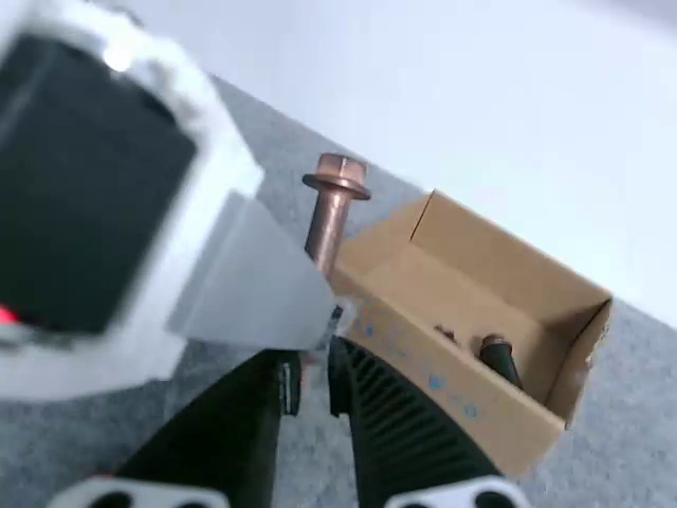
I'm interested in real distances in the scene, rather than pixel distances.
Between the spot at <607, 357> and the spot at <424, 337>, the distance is 20.7 cm.
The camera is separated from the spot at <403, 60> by 44.6 cm.
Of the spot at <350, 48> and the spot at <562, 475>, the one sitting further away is the spot at <350, 48>.
